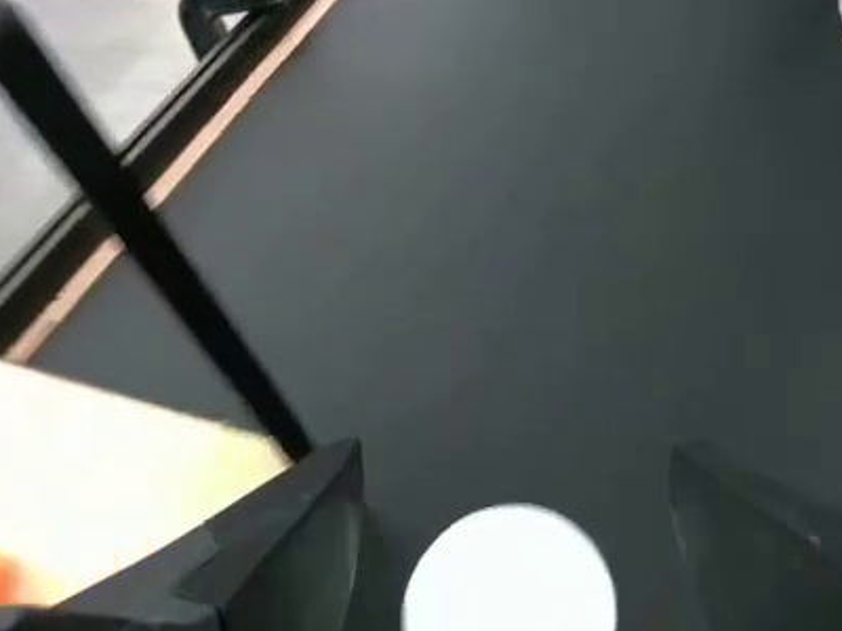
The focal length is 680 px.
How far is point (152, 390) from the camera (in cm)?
29.4
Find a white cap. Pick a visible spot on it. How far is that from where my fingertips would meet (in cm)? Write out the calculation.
Where the fingertips would meet: pixel (519, 468), depth ≈ 11.0 cm
White cap: pixel (508, 596), depth ≈ 13.7 cm
Forward = object depth - fingertip depth = 13.7 - 11.0 = 2.7 cm
Right of the fingertips ≈ 0.0 cm
Down from the fingertips ≈ 3.1 cm
Distance = √(forward² + right² + down²) = √(2.7² + 0.0² + 3.1²) = 4.1 cm
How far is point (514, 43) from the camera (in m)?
0.393
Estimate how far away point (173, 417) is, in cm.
22.0
